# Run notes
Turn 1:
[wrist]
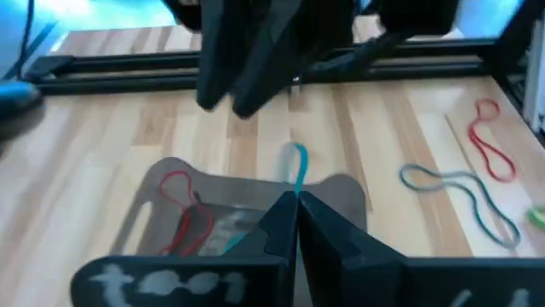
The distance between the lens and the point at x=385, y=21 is 15.0 cm.
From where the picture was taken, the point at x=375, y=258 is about 5.8 cm away.
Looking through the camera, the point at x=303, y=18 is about 13.2 cm away.
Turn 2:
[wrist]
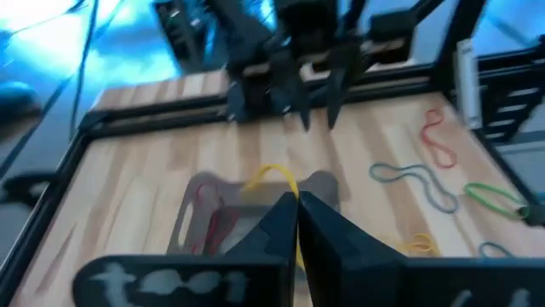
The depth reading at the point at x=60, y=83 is 252.4 cm.
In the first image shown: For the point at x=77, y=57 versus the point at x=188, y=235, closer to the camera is the point at x=188, y=235.
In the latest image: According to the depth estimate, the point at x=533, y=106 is 58.1 cm from the camera.
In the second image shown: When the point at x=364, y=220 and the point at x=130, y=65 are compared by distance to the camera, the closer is the point at x=364, y=220.
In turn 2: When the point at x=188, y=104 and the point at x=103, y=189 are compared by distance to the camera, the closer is the point at x=103, y=189.
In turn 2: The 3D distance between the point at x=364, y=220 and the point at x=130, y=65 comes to 283.2 cm.
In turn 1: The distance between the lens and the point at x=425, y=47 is 43.9 cm.
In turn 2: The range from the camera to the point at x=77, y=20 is 351.2 cm.
